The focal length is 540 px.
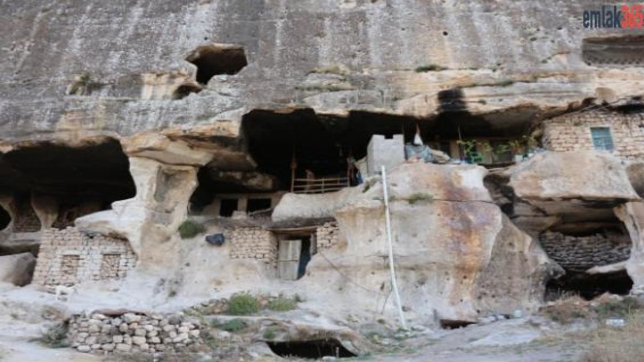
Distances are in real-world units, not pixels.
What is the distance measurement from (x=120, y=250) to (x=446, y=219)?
7.25 m

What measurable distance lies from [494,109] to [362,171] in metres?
3.39

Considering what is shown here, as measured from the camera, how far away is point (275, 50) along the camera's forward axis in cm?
1326

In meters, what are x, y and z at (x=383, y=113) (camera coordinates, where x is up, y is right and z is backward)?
(1.54, 1.41, -12.42)

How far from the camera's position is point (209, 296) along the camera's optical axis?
1126cm

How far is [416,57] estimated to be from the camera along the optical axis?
12952 mm

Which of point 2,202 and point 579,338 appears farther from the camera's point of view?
point 2,202

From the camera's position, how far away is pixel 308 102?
40.4 ft

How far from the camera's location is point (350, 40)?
1341 cm

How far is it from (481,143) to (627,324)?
7141mm

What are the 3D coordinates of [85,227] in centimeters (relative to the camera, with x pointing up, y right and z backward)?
(-106, -535, -1221)

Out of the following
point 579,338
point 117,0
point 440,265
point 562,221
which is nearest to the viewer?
point 579,338

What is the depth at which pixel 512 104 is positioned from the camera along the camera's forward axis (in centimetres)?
1218

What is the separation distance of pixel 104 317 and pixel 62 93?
742 centimetres

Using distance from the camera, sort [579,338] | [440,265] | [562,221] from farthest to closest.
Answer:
[562,221], [440,265], [579,338]

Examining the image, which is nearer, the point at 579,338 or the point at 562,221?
the point at 579,338

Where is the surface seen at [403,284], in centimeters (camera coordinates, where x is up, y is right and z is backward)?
(-199, 157, -1033)

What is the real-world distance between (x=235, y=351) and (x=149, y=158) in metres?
6.80

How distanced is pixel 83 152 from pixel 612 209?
1206cm

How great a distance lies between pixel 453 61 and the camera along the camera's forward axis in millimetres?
12808

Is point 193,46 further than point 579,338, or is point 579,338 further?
point 193,46

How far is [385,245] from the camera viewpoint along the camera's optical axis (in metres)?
10.6

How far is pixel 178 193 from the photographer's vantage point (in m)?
13.3
